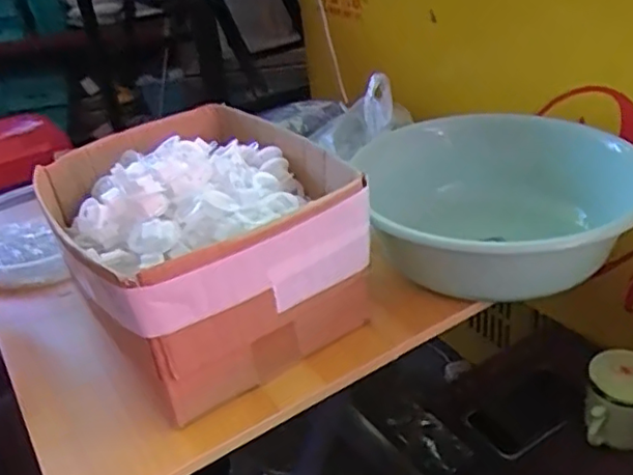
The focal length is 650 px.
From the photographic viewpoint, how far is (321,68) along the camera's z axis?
4.114ft

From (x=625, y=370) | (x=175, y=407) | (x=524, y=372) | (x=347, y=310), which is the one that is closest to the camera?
(x=175, y=407)

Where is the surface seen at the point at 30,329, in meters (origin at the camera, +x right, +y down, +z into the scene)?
(-0.296, 0.095, 0.680)

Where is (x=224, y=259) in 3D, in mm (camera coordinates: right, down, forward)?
(-68, 16, 477)

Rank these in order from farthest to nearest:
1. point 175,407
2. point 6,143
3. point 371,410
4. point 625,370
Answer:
point 6,143 > point 371,410 > point 625,370 > point 175,407

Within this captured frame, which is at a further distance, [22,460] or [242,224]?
[22,460]

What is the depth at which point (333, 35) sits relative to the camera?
1.15 meters

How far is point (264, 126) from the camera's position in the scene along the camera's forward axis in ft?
2.17

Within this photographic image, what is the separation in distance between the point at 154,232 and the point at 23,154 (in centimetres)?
98.8

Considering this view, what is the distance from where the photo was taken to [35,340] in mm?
653

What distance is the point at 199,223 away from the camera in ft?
1.83

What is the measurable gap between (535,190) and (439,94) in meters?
0.40

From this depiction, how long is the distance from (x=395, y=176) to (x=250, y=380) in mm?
322

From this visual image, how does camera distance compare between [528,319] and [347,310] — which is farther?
[528,319]

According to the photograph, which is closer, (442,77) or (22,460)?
(22,460)

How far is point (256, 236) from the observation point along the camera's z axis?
48.5 centimetres

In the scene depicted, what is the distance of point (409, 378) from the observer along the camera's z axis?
3.989ft

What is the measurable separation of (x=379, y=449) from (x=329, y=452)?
8.5 centimetres

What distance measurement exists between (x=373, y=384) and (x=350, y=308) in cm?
64.5

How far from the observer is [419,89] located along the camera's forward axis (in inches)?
42.92

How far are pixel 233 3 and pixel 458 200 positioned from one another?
706 millimetres

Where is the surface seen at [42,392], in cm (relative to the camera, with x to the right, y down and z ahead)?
(-25.3, 14.4, 60.8)

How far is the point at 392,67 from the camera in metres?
1.11
